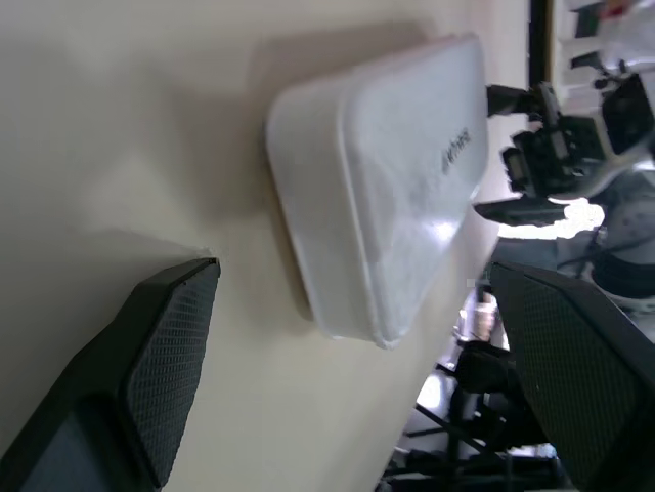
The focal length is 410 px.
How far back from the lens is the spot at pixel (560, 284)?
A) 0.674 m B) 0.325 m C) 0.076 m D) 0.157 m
C) 0.076 m
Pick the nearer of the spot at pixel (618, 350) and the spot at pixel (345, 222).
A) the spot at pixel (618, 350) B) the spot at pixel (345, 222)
A) the spot at pixel (618, 350)
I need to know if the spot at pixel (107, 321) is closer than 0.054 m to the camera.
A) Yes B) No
B) No
